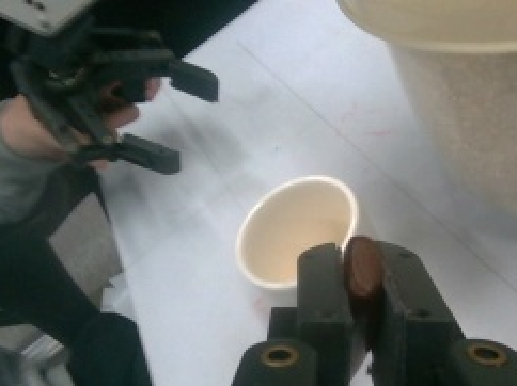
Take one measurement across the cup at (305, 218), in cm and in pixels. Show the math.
Real size ≈ 6.2 cm
Edges: (243, 271), (346, 185)
Size in the image = √((346 - 243)² + (271 - 185)²) = 134 px
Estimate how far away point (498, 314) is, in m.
0.225
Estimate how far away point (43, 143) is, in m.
0.368
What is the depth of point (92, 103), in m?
0.342
